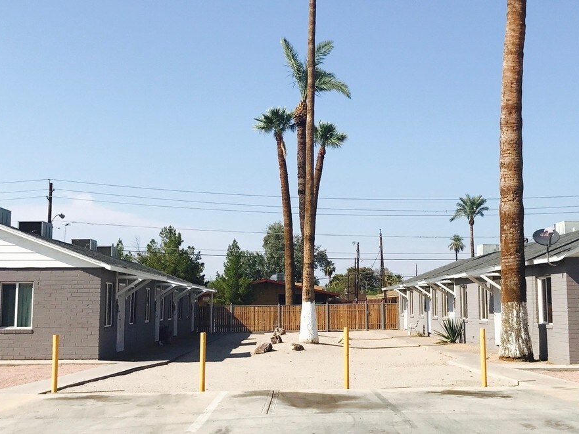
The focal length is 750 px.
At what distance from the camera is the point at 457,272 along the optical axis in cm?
2993

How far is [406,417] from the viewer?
32.9 feet

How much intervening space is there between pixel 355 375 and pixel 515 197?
6.00 meters

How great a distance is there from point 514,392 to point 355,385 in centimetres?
335

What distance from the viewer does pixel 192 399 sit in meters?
12.4

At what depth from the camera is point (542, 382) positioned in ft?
45.6

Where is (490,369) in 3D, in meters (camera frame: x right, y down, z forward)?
(4.47, 3.40, 16.32)

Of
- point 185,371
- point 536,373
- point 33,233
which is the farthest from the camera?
point 33,233

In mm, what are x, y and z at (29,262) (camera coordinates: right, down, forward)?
(-7310, 1296, 21494)

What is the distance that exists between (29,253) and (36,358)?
2940mm

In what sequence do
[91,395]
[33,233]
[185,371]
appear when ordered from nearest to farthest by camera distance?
[91,395]
[185,371]
[33,233]

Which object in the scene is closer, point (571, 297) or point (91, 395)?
point (91, 395)

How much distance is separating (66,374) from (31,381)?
1.27m

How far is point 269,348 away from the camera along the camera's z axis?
24557 millimetres

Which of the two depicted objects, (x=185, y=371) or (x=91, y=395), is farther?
(x=185, y=371)

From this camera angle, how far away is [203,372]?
13.5 metres

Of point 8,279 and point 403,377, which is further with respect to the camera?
point 8,279

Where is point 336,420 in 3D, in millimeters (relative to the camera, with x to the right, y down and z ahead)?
(636, 2727, 9956)

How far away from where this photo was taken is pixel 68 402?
40.5 feet

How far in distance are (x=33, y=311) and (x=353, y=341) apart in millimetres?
13569

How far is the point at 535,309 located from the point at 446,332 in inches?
379

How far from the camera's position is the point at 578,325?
17.9 metres

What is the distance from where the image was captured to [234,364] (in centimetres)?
2055
